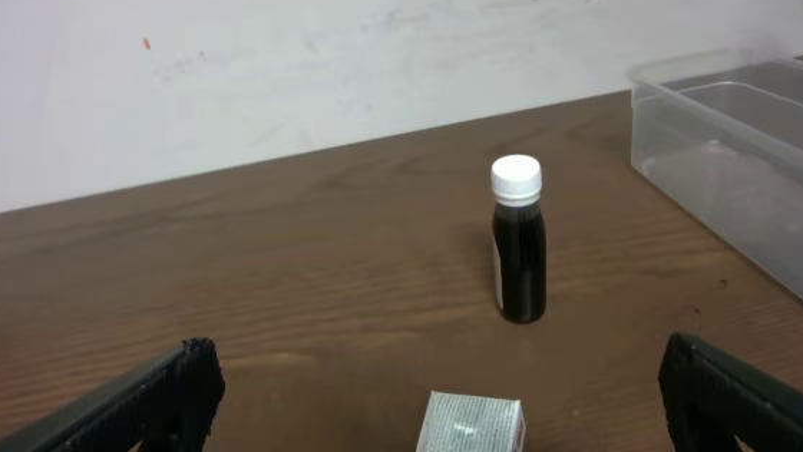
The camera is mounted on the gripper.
> Is the gap between the fingertips and the white cap smaller than 10 inches?
Yes
> Give the horizontal offset in the image from the fingertips to the container @ (752, 148).
8.5 inches right
> remaining TCP advance to the container @ (752, 148)?
~8.8 inches
